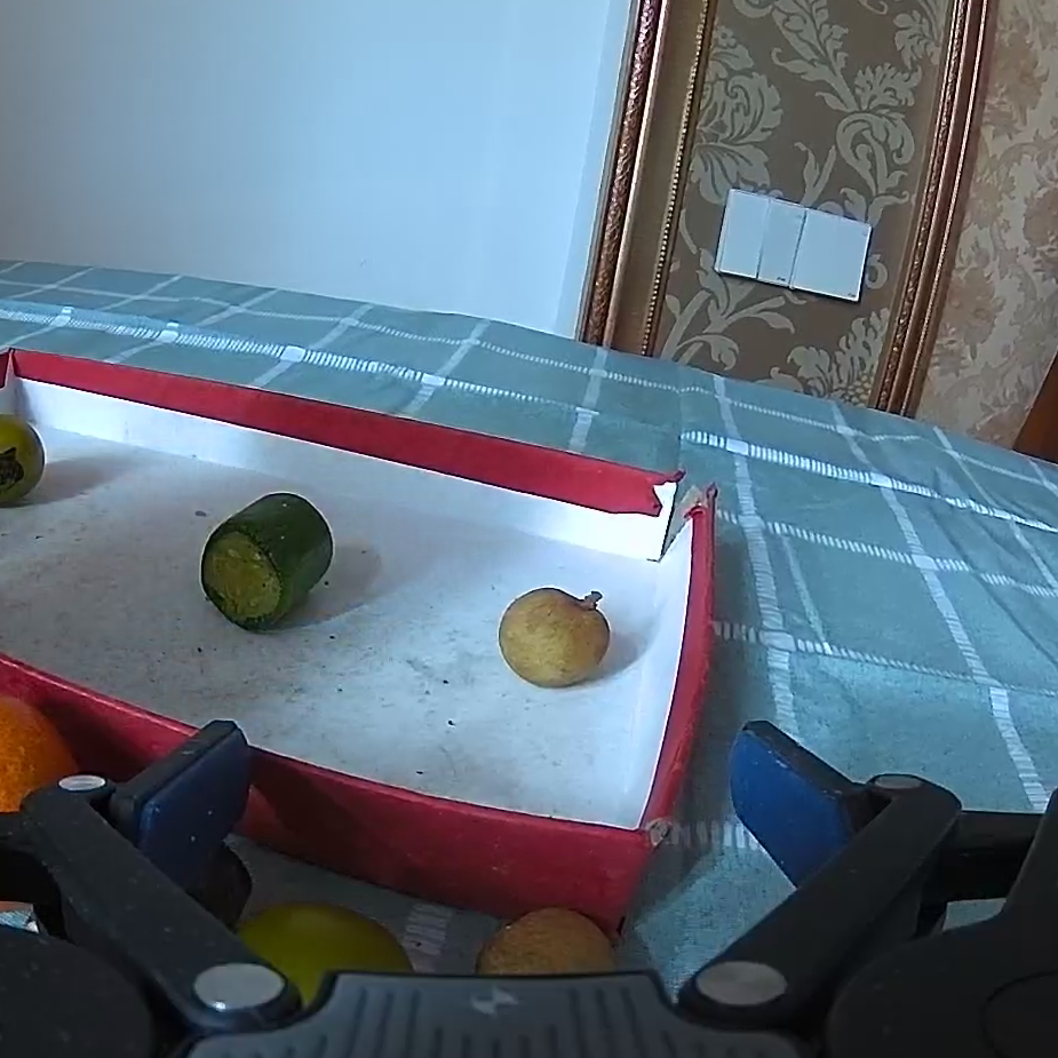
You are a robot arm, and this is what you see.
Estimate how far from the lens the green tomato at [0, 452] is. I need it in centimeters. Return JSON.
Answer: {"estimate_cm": 26.8}
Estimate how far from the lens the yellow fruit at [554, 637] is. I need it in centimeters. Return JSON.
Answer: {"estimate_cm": 23.3}
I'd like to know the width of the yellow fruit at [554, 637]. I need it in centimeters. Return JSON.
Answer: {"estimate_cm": 3.1}
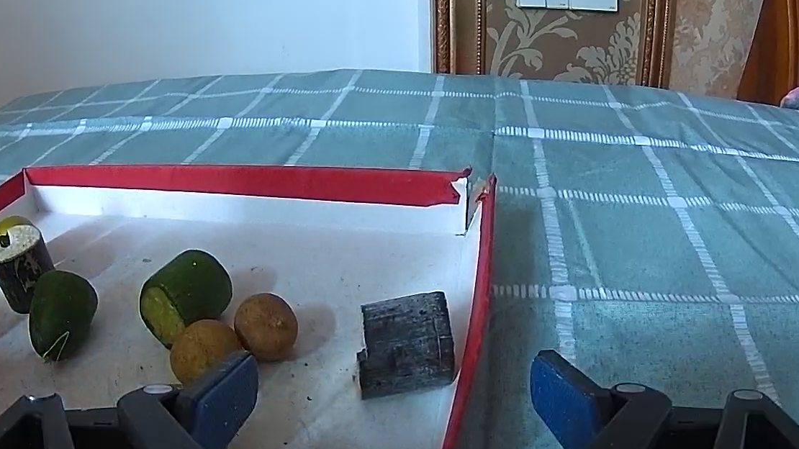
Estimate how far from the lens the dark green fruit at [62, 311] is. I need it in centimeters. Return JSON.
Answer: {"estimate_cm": 19.6}
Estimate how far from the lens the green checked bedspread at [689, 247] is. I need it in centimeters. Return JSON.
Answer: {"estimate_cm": 26.9}
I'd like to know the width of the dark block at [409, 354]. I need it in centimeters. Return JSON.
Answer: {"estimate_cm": 3.0}
